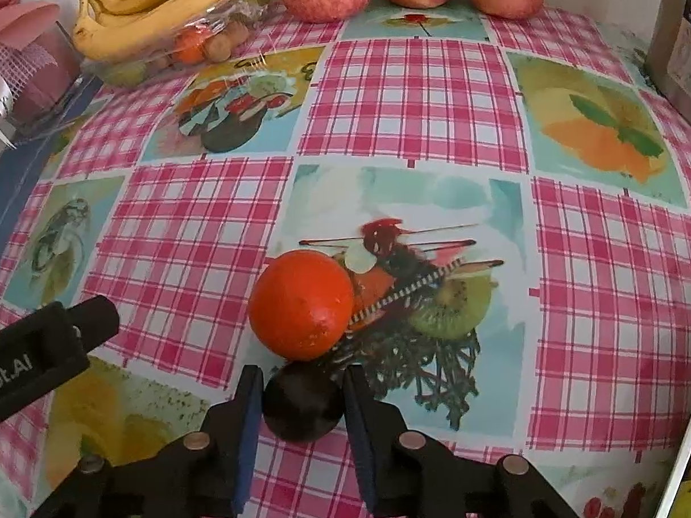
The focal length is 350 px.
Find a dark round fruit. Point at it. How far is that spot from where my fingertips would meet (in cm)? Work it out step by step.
Where the fingertips would meet: at (301, 382), depth ≈ 12.9 cm
Dark round fruit: at (301, 405), depth ≈ 10.8 cm
Ahead = object depth − fingertip depth = 10.8 − 12.9 = -2.1 cm
Right of the fingertips ≈ 0.0 cm
Down from the fingertips ≈ 0.2 cm
Distance = √(ahead² + right² + down²) = √((-2.1)² + 0.0² + 0.2²) = 2.1 cm
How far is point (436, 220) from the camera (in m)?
0.143
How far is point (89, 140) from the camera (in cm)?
26.2
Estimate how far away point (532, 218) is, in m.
0.129
